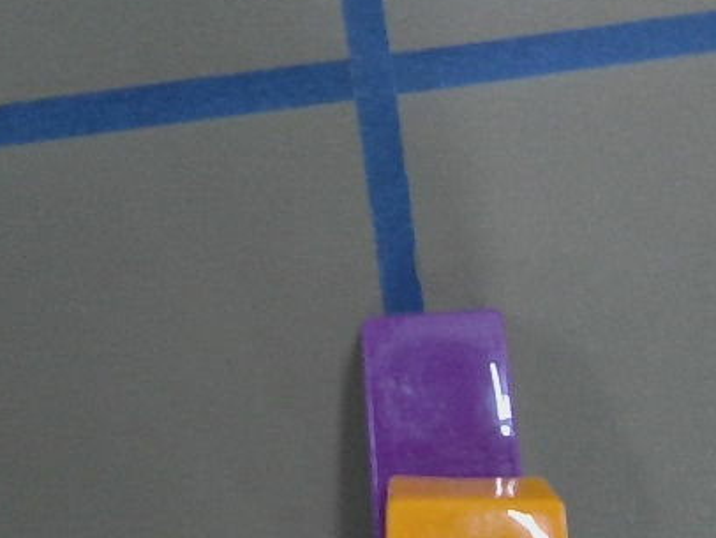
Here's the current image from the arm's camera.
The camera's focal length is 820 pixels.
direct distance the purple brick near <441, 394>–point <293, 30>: 95 millimetres
